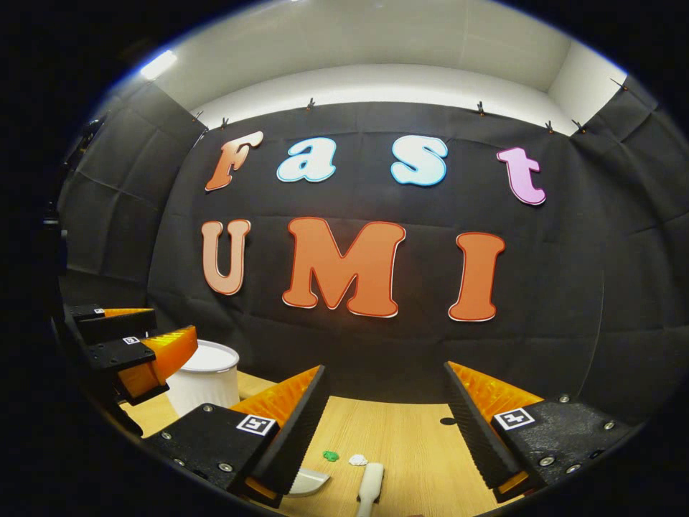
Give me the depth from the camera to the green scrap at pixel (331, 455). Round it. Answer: ~0.33 metres
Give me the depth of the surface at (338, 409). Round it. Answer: ~0.57 metres
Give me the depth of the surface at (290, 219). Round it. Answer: ~0.79 metres
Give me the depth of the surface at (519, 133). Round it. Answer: ~0.68 metres
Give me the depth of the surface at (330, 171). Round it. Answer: ~0.79 metres
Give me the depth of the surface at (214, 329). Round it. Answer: ~0.79 metres
